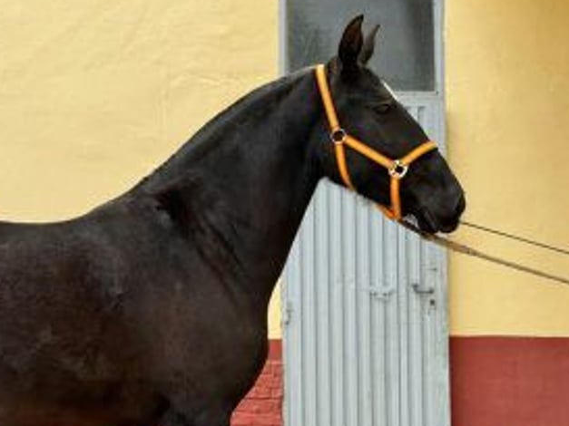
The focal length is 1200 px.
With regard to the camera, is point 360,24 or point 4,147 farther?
point 4,147

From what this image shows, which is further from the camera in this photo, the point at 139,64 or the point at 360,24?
the point at 139,64

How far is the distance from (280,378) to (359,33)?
9.28 feet

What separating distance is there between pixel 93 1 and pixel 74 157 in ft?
2.67

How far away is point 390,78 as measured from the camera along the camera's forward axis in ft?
20.7

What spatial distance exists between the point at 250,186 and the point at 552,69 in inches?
122

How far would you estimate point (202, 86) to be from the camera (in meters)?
6.11

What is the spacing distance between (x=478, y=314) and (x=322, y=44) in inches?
63.8

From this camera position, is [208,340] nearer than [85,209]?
Yes

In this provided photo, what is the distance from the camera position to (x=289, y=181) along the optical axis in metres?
3.69

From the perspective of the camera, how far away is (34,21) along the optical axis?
240 inches

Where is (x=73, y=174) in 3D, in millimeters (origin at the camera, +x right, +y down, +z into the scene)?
(-1062, -194, 6011)

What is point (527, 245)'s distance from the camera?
244 inches

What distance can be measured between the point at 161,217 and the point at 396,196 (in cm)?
71

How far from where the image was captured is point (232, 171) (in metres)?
3.65

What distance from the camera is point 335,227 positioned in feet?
20.1

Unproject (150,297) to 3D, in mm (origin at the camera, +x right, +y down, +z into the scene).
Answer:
(-388, 245, 3455)

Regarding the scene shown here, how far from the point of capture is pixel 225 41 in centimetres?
614

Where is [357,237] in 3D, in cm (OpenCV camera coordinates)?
(37, 13, 613)

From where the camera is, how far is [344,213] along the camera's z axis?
6.13 metres

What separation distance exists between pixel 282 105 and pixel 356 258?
2526 mm
